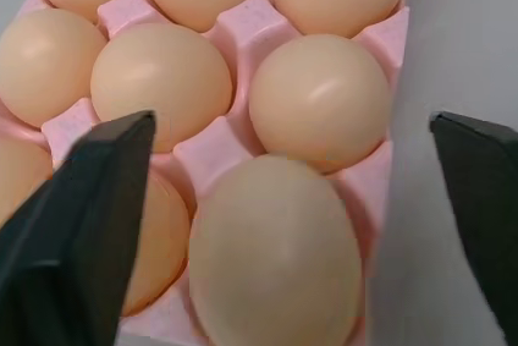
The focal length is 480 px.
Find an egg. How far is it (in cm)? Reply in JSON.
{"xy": [275, 261], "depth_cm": 9.1}
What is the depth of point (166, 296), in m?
0.115
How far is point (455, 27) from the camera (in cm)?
17.6
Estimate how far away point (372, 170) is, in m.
0.118
